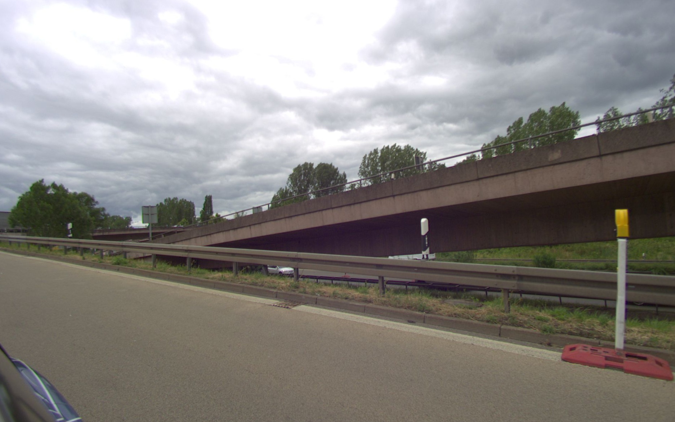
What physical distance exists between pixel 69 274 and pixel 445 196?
11900 millimetres

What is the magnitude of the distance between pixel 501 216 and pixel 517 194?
4350 mm

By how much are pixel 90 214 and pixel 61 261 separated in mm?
34617

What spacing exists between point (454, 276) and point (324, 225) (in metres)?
22.6

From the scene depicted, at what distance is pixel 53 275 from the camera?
10763mm

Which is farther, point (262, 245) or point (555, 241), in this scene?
point (262, 245)

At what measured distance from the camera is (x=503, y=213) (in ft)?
46.9

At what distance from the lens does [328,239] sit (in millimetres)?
20558

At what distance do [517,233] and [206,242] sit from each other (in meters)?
17.3

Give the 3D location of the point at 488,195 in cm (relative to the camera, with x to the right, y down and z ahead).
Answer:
(451, -45, 1083)

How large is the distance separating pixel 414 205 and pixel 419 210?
0.81 ft

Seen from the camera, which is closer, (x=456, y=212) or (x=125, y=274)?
(x=125, y=274)

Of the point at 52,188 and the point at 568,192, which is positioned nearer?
the point at 568,192

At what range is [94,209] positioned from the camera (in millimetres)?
46025

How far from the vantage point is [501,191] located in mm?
10609

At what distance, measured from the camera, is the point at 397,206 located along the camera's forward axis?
12.8 meters

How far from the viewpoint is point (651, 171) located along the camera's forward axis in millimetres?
8624

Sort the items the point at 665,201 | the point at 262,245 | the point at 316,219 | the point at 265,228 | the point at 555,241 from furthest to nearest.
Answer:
the point at 262,245 > the point at 265,228 > the point at 316,219 > the point at 555,241 > the point at 665,201

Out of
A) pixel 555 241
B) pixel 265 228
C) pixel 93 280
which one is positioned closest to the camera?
pixel 93 280

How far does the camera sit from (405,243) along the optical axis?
17167 millimetres

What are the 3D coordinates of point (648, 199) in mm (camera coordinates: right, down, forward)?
(9951, -352, 11741)

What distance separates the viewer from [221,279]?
1347 inches

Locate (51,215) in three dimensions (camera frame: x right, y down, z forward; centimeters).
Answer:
(-2683, 45, 3310)
